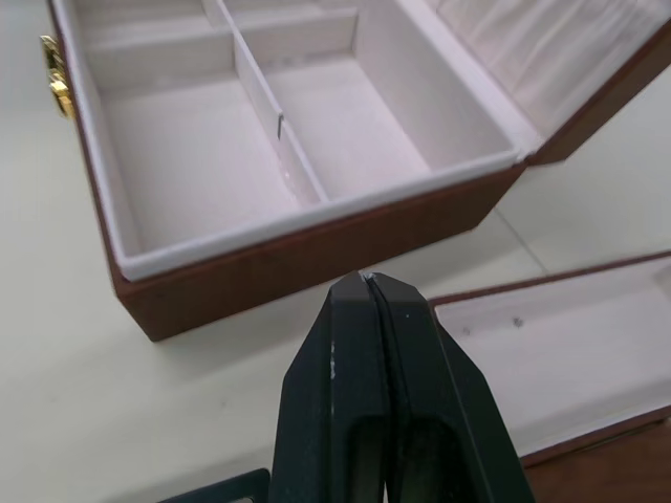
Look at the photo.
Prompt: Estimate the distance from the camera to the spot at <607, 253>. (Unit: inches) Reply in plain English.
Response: The distance between the lens and the spot at <607, 253> is 9.4 inches.

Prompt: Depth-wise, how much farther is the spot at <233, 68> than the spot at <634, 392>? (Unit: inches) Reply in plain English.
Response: Seen from the camera, the spot at <233, 68> lies further off than the spot at <634, 392> by about 2.0 inches.

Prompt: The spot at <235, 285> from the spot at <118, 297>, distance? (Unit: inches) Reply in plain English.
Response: As the crow flies, the spot at <235, 285> to the spot at <118, 297> is 1.5 inches.

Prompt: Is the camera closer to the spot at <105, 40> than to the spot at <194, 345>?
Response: no

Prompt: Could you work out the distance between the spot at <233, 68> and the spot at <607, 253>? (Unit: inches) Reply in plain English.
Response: A string stretched from the spot at <233, 68> to the spot at <607, 253> would measure 9.6 inches.

